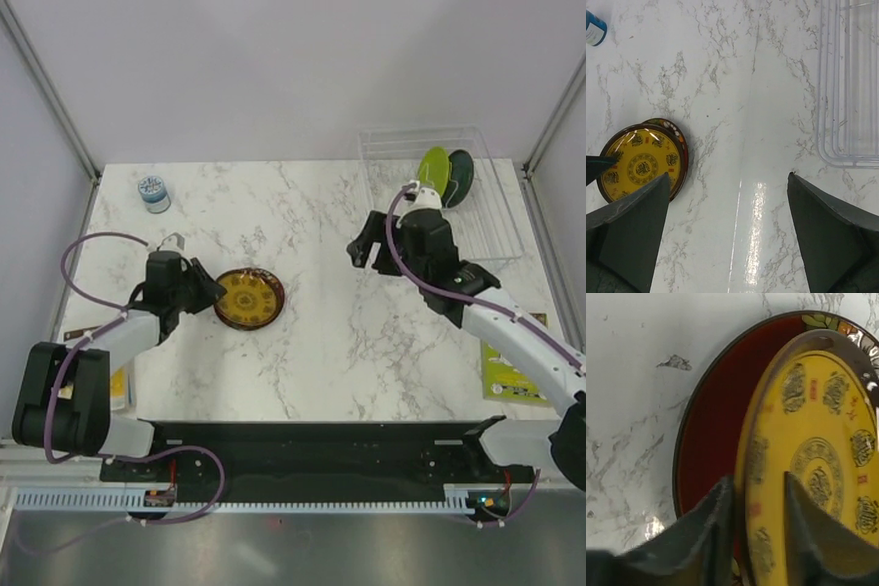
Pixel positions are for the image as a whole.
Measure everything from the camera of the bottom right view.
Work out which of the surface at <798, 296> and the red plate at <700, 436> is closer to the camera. red plate at <700, 436>
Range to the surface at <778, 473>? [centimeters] 17.2
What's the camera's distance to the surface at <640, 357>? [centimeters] 17.3
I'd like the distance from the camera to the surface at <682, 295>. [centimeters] 17.8
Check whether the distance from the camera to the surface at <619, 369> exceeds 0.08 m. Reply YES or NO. YES
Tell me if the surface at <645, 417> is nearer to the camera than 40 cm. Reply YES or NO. YES
